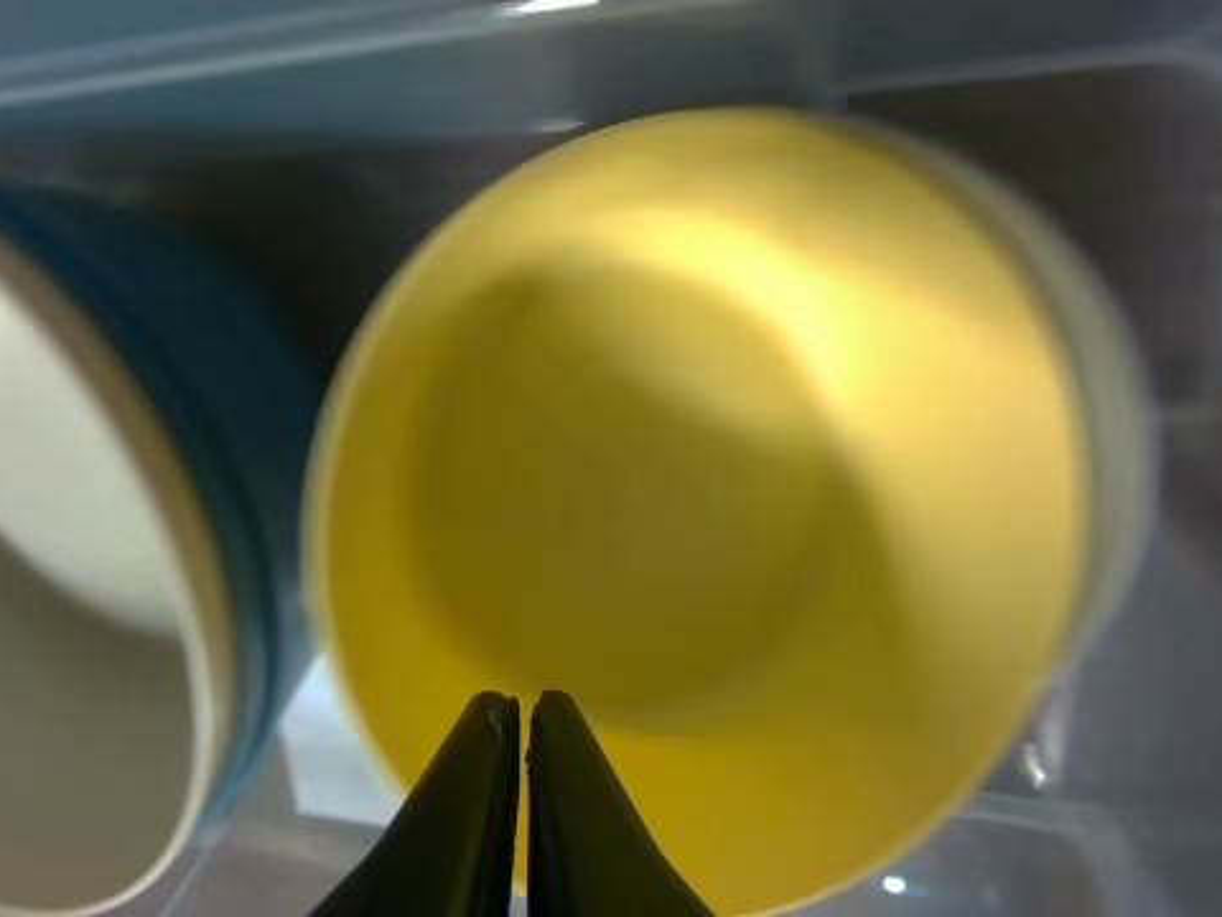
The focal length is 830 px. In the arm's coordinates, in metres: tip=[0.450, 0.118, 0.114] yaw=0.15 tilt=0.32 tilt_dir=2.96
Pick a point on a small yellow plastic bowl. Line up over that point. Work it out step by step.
Small yellow plastic bowl: at (729, 454)
Going straight down, the gripper lands at: (638, 503)
Gap right in the picture ≈ 0.017 m
Gap up in the picture ≈ 0.010 m
Picture right, in the arm's axes = (cos(yaw), sin(yaw)) = (cos(0.15), sin(0.15)) = (0.989, 0.149)
Picture up, in the arm's axes = (-sin(yaw), cos(yaw)) = (-0.149, 0.989)
Move = gap right * picture right + gap up * picture up = 0.017 * (0.989, 0.149) + 0.010 * (-0.149, 0.989) = (0.015, 0.012) m
Goal = tip + move = (0.450, 0.118) + (0.015, 0.012) = (0.465, 0.130) m
Length of the move = sqrt(0.015^2 + 0.012^2) = 0.019 m
Lined up before moving (within 0.02 m)? 0.019 < 0.02, so yes
